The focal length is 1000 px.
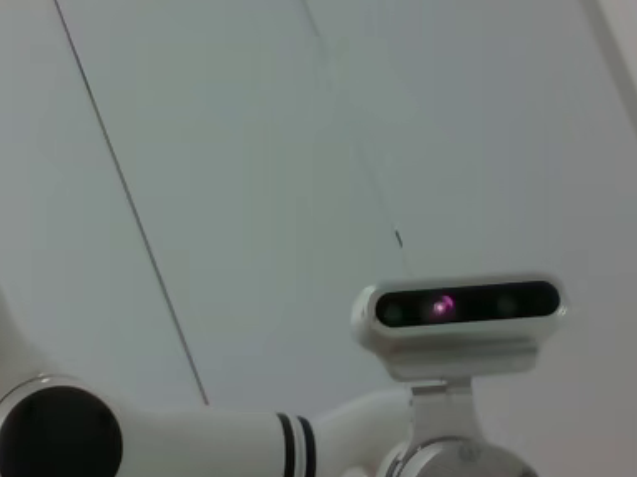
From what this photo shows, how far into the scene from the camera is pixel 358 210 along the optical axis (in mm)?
1751

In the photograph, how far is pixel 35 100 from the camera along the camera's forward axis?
5.868ft

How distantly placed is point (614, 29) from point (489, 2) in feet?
0.687

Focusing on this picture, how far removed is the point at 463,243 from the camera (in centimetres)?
173.7

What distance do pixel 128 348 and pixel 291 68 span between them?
22.37 inches

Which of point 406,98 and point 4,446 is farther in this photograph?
point 406,98

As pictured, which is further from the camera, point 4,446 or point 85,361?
point 85,361

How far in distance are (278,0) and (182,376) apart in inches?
26.76

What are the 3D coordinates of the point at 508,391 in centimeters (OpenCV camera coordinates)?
(31.4, 25.5, 170.9)

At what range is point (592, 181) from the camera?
5.689 ft

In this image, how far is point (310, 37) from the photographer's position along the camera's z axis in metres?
1.766

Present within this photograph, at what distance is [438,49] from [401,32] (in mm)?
69

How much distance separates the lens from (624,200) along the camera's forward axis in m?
1.728

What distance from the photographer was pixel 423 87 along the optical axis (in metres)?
1.758

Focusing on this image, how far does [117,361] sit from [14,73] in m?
0.552

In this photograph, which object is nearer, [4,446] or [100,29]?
[4,446]

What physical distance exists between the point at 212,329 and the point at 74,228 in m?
0.309

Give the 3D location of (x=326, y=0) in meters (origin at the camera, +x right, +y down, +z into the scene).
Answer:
(0.014, -0.416, 1.763)

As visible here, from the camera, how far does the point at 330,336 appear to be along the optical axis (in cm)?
172.9

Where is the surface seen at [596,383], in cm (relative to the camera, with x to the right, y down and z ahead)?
(45.5, 23.8, 170.2)

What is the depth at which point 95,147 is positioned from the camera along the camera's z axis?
5.839 ft
